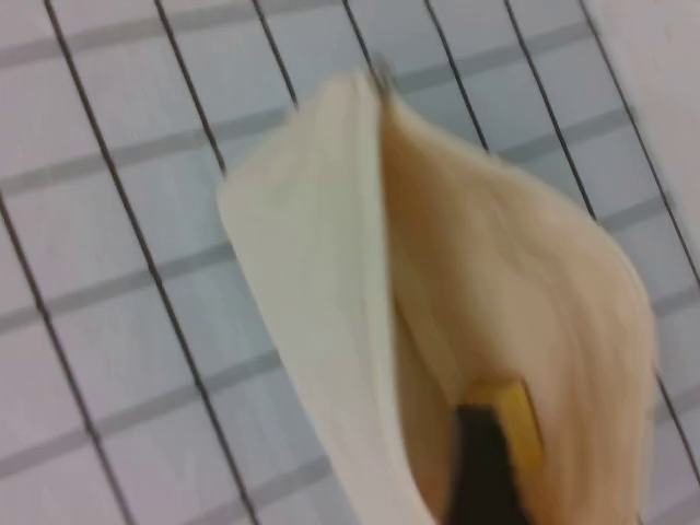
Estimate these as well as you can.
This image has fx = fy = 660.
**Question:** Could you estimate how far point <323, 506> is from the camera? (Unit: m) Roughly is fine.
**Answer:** Maybe 0.28 m.

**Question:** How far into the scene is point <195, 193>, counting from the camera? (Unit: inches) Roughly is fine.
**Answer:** Estimated at 11 in.

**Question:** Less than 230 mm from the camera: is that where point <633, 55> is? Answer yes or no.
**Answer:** No

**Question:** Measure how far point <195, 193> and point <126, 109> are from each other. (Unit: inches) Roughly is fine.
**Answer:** It comes to 2 in.

